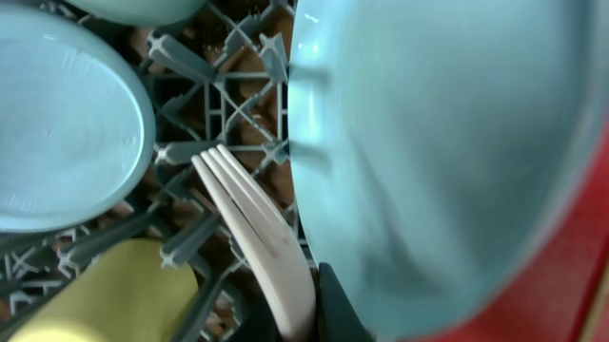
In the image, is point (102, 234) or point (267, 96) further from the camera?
point (267, 96)

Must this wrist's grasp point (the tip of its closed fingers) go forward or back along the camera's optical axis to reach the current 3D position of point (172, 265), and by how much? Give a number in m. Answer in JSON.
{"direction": "forward", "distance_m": 0.057}

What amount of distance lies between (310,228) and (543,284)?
0.700 ft

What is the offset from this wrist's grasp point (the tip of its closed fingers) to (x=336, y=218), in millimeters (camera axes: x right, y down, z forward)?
(20, -5, 98)

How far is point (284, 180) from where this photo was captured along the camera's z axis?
23.4 centimetres

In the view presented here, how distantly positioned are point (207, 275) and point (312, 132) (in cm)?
13.3

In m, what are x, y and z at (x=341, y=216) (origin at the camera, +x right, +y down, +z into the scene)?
(0.022, 0.028, 0.193)

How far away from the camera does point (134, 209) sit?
0.224 meters

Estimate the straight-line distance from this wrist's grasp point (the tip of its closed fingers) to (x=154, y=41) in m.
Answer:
0.124

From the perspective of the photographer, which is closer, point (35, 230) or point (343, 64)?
point (35, 230)

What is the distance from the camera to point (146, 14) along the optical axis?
162 millimetres

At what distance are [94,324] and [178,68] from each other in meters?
0.132

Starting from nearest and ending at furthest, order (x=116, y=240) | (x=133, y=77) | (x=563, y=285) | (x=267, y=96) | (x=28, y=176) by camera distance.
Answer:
1. (x=28, y=176)
2. (x=133, y=77)
3. (x=116, y=240)
4. (x=267, y=96)
5. (x=563, y=285)

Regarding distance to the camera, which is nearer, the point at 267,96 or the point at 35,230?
the point at 35,230

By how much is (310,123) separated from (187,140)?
3.60 inches

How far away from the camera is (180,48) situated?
0.154 meters

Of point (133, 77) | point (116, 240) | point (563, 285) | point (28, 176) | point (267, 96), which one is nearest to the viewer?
point (28, 176)

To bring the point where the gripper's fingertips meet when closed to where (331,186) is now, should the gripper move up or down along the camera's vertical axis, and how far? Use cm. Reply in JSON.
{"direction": "up", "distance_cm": 2.4}

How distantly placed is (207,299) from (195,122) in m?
0.125

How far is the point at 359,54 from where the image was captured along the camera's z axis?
18.7 cm

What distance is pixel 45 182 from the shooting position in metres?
0.141

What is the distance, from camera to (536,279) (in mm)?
255

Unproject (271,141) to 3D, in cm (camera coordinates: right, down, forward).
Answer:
(-2.4, -2.2, 21.9)

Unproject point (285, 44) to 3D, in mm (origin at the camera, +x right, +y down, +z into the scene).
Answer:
(-14, -92, 221)

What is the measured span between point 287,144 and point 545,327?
0.269 m

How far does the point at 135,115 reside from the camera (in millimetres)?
162

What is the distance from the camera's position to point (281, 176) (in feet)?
0.766
